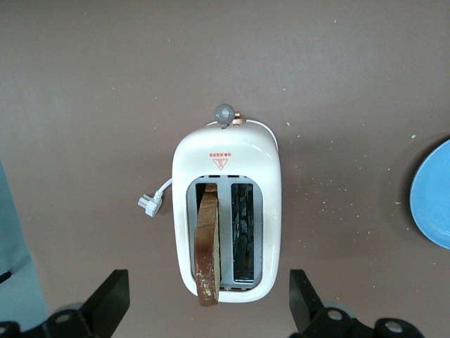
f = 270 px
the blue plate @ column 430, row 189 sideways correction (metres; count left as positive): -0.34
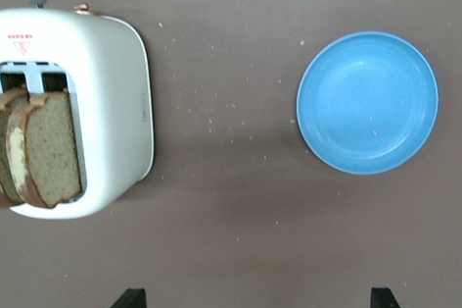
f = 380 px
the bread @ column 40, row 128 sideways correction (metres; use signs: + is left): 0.22
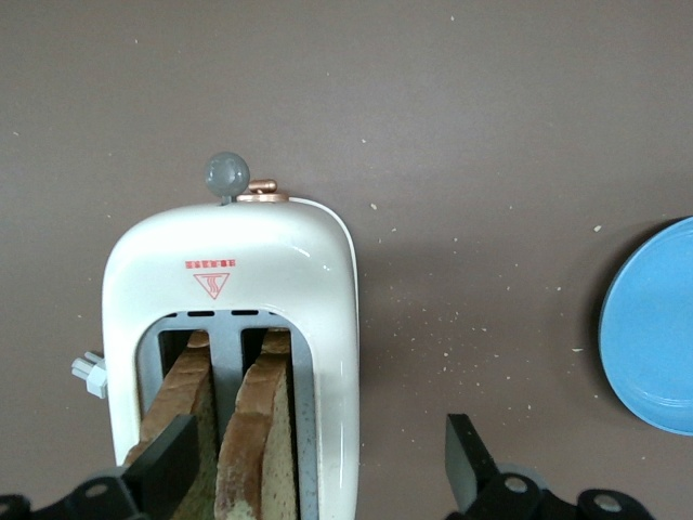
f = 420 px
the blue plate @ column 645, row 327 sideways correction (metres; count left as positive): -0.27
